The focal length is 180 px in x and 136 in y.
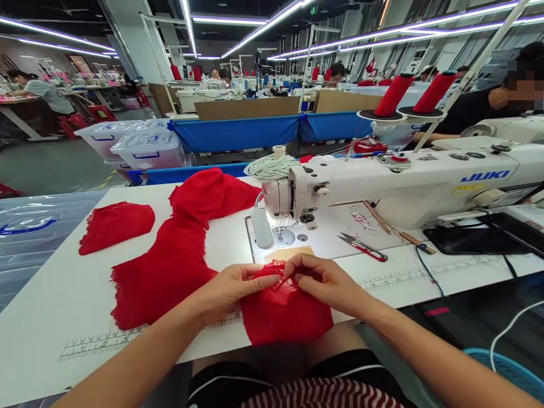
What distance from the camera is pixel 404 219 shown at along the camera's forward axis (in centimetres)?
41.3

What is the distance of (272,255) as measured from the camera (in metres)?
0.370

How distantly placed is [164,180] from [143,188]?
19.7cm

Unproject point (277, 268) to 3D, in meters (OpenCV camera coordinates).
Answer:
(0.007, 0.126, 0.266)

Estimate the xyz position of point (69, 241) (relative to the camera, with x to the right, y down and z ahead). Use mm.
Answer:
(-454, 111, 405)

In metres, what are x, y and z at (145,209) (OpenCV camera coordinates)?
(-0.338, 0.018, 0.481)

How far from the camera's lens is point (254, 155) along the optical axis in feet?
6.646

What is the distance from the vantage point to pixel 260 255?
37.1 cm

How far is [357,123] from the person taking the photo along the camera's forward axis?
196.0 cm

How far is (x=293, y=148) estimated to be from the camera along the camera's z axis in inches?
91.06

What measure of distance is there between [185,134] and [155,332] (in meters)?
1.687

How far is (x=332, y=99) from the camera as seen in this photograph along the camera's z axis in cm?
161.7

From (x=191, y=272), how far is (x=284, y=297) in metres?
0.165

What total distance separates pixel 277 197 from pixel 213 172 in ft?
0.967

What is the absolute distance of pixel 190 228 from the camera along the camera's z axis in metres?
0.389

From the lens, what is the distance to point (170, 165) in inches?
55.12
